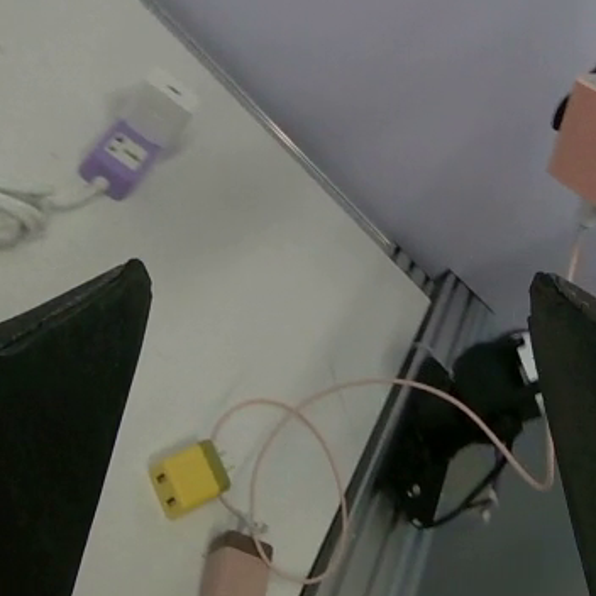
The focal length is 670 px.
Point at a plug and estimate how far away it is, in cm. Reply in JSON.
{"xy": [190, 478], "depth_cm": 47.9}
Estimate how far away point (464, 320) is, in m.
0.909
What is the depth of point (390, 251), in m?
0.918
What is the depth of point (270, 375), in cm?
62.2
